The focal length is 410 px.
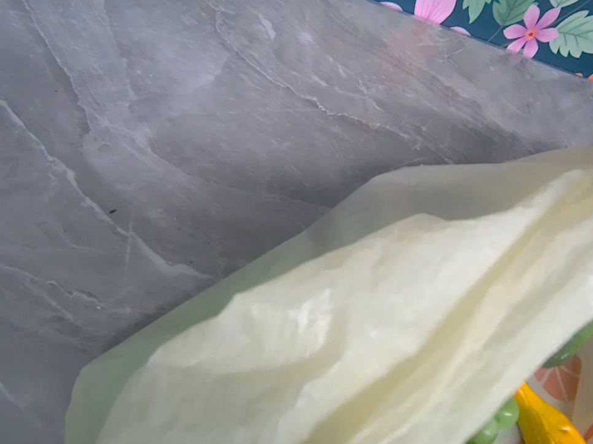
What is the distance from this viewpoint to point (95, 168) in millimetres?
224

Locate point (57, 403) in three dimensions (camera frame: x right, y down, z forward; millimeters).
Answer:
(-94, 68, 167)

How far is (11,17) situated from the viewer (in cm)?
25.7

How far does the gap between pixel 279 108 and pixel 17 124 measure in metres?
0.147

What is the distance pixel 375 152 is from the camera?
294 mm

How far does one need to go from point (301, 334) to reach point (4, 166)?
0.650ft

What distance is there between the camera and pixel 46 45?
0.254m

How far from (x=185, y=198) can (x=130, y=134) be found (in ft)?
0.157

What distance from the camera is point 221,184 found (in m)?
0.241

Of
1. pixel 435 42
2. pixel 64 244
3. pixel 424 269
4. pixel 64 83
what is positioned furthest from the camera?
pixel 435 42

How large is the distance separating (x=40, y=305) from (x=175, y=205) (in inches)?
2.95

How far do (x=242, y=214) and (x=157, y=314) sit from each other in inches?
2.71

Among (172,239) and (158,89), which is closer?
(172,239)

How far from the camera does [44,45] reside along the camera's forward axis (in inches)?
10.00

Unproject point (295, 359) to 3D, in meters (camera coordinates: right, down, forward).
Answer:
(0.000, 0.025, 0.077)

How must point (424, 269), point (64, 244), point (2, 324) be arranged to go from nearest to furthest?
point (424, 269) < point (2, 324) < point (64, 244)

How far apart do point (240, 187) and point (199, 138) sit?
3.8cm

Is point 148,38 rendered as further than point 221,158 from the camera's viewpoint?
Yes

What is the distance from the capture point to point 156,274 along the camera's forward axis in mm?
205

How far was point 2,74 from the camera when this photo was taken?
235 millimetres

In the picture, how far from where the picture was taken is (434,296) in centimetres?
7.7

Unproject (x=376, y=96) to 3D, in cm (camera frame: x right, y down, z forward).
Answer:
(6.3, -9.2, 32.6)

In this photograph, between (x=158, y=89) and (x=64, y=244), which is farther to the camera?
(x=158, y=89)
